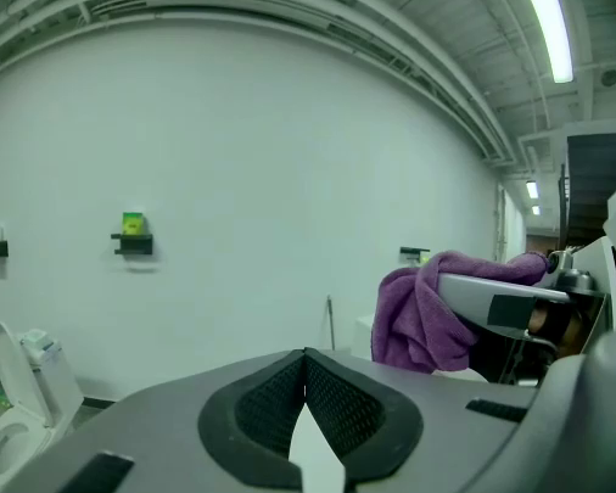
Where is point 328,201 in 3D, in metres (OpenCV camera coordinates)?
(0.116, -0.260, 1.052)

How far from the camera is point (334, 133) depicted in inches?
40.60

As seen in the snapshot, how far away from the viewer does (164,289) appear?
0.736 m

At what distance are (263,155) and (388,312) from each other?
946 millimetres

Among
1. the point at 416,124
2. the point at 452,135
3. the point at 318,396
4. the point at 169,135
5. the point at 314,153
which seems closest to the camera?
the point at 318,396

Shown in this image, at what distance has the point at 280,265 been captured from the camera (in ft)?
3.185

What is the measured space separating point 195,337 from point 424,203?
190.3cm

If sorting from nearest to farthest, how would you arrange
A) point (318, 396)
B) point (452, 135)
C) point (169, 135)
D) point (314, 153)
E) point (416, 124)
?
point (318, 396) < point (169, 135) < point (314, 153) < point (416, 124) < point (452, 135)

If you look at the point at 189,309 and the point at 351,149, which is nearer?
the point at 189,309

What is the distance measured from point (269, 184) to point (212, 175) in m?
0.283

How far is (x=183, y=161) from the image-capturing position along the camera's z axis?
0.726m

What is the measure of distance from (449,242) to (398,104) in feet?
4.630

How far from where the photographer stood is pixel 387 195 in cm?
124.1

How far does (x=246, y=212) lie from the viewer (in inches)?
34.40

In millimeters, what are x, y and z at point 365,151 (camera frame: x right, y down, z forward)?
(383, -629, 1135)

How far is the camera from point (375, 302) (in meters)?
1.294

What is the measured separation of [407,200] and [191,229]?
145.0 cm

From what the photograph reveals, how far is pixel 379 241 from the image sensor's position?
124.3 centimetres

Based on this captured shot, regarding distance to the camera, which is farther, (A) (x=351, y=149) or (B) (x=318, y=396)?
(A) (x=351, y=149)

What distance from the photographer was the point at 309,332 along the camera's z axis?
1.091 meters

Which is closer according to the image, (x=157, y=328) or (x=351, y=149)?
(x=157, y=328)

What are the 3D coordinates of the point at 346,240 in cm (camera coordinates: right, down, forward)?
(23.6, -3.8, 112.7)

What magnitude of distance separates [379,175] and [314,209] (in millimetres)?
557
